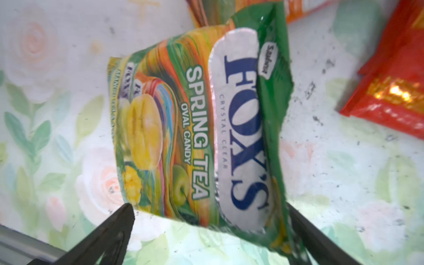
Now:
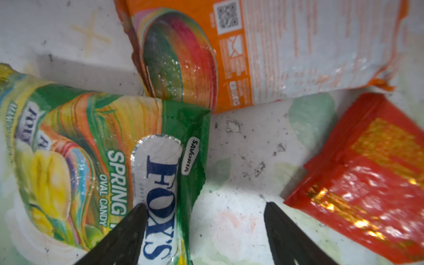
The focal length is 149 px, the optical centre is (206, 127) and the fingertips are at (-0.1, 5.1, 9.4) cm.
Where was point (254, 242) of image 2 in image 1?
[314, 171]
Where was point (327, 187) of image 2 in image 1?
[390, 75]
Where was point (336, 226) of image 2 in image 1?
[409, 130]
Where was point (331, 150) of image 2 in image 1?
[389, 39]
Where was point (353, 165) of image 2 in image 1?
[417, 41]
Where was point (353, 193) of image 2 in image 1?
[421, 72]
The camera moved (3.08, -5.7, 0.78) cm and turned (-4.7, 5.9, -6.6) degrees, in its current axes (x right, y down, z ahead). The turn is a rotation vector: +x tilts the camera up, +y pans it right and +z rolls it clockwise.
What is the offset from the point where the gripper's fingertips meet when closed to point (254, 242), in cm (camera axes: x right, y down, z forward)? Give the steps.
Same point in image 1: (314, 171)
Lens distortion: small
Corrected for the turn = (314, 171) rotated by (4.7, -5.9, 6.6) degrees = (286, 166)
Shift in y = 166 - 242 = -76 px
Pixels from centre = 166 - 127 = 39 px
Depth = (focal length × move down - pixels from centre × move ahead) / shift = (149 × (-5.7) - 39 × 0.78) / (-76) = (-849.3 - 30.42) / (-76) = -879.72 / (-76) = 11.6 cm
Right of the camera ≈ 3.7 cm
Down from the camera ≈ 8.4 cm
Offset = (right, down, depth) - fingertips = (3.7, 8.4, 11.6) - (-0.1, 5.1, 9.4) = (3.8, 3.3, 2.2) cm
Between the fingers? no
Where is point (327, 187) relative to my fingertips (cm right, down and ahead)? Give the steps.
Same point in image 1: (390, 75)
Lens distortion: small
Corrected for the turn = (390, 75) rotated by (4.7, -5.9, 6.6) degrees = (364, 87)
Shift in y = 87 - 187 = -100 px
Pixels from centre = 87 - 127 = -40 px
Depth = (focal length × move down - pixels from centre × move ahead) / shift = (149 × (-5.7) - (-40) × 0.78) / (-100) = (-849.3 - (-31.2)) / (-100) = -818.1 / (-100) = 8.2 cm
Right of the camera ≈ 6.7 cm
Down from the camera ≈ 3.1 cm
Offset = (right, down, depth) - fingertips = (6.7, 3.1, 8.2) - (-0.1, 5.1, 9.4) = (6.8, -2.0, -1.2) cm
Between the fingers? no
